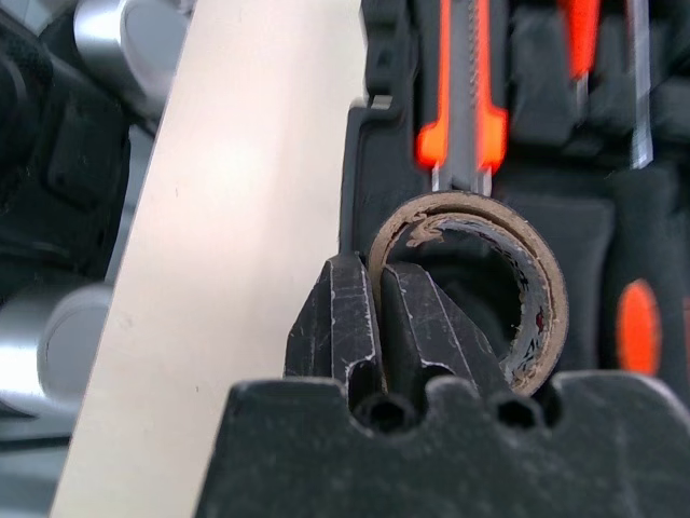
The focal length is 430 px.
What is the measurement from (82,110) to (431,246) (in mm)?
306

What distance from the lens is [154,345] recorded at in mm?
154

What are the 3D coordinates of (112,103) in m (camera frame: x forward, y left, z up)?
(0.334, 0.180, 0.123)

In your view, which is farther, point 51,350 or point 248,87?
point 51,350

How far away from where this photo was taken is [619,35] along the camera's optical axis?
0.145 m

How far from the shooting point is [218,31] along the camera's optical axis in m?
0.183

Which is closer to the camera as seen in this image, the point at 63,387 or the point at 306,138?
the point at 306,138

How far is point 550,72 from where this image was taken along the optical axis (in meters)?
0.140

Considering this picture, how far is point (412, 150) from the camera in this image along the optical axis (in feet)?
0.453

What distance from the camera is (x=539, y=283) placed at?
0.098 meters

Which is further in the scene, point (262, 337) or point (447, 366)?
point (262, 337)

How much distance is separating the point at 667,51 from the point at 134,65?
0.322 metres

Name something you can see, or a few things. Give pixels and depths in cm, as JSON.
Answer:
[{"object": "tape roll", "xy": [474, 285], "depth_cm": 11.1}]

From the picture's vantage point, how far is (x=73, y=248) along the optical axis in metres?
0.307

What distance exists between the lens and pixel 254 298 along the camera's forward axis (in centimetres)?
15.9

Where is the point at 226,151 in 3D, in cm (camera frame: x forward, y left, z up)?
(17.5, 4.7, 4.4)

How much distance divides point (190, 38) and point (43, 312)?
204 mm

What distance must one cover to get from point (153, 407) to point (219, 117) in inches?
4.58
